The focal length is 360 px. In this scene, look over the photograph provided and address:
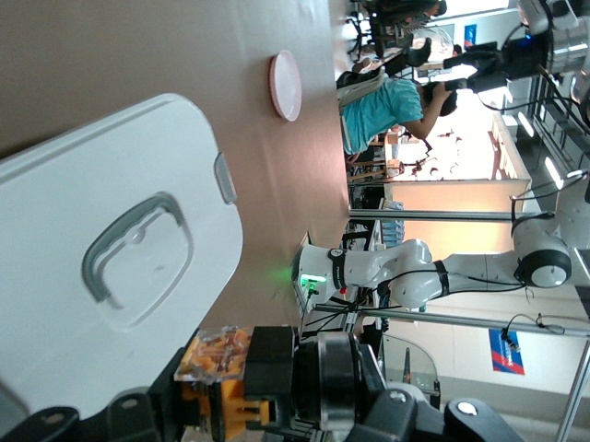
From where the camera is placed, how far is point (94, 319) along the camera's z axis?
28.8 cm

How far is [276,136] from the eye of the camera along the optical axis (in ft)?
3.209

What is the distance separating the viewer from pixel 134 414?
0.104 m

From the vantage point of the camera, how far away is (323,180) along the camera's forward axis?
55.42 inches

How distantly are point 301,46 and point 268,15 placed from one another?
0.253 m

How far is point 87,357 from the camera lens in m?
0.282

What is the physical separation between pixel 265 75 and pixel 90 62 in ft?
1.757

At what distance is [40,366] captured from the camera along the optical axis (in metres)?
0.249

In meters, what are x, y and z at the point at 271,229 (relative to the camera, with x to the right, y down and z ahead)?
(-0.071, 0.013, 0.962)

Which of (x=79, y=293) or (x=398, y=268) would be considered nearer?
(x=79, y=293)

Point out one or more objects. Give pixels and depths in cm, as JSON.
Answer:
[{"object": "switch", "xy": [217, 381], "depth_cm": 11.1}]

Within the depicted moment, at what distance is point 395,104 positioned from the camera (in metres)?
2.244

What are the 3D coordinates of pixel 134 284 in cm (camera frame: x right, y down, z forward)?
(-15.0, 5.5, 32.5)

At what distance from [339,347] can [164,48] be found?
1.943 ft

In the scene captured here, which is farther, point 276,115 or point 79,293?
point 276,115

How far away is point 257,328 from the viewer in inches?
5.42

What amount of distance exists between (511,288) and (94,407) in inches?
35.75

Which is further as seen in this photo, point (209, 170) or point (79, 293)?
point (209, 170)
